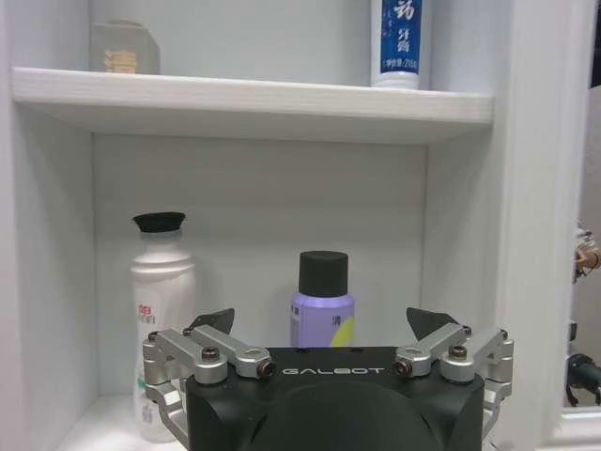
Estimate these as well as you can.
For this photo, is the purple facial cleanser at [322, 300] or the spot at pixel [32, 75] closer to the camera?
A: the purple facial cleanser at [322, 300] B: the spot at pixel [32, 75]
B
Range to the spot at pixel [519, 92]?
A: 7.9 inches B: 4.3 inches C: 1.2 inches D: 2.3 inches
A
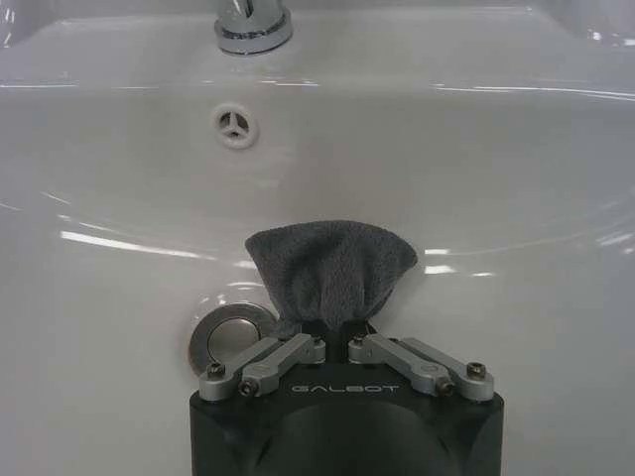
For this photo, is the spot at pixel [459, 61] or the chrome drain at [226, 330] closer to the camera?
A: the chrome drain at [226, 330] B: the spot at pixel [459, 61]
B
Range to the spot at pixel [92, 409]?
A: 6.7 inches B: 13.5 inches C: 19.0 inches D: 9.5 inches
D
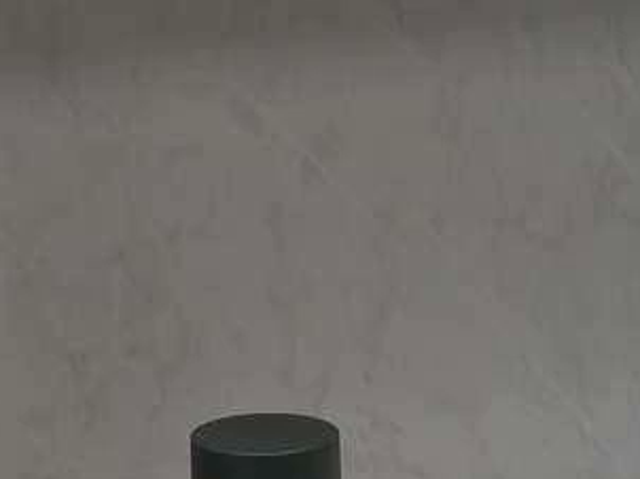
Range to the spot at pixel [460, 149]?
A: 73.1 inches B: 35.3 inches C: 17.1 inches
C
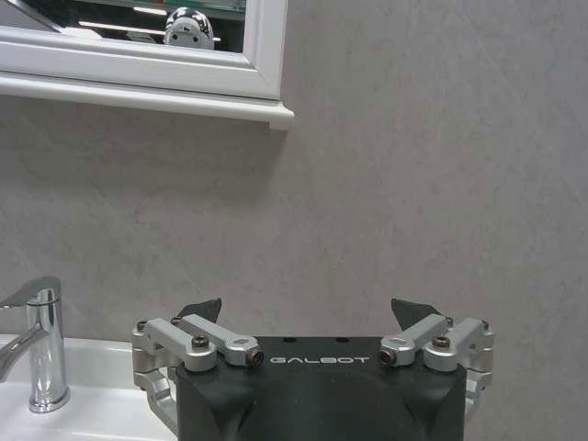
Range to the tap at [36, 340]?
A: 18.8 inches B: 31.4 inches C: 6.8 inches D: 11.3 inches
A
